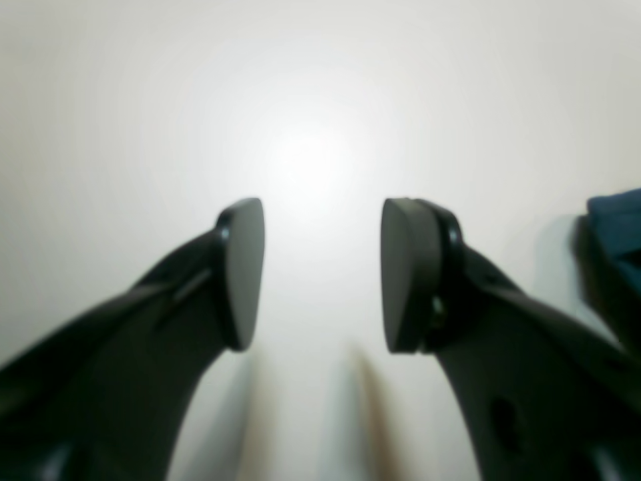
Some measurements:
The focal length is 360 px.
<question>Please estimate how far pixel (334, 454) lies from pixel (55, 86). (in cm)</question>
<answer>I'd say 26.3 cm.</answer>
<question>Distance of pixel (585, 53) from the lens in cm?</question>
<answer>Around 23.2 cm.</answer>
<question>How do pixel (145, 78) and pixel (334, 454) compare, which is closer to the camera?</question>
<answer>That would be pixel (334, 454).</answer>
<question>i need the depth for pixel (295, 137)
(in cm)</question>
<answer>It's roughly 21.4 cm from the lens.</answer>
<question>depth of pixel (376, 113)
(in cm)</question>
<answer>21.9 cm from the camera.</answer>
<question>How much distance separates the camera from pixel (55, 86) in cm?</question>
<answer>Pixel (55, 86) sits about 22.4 cm away.</answer>
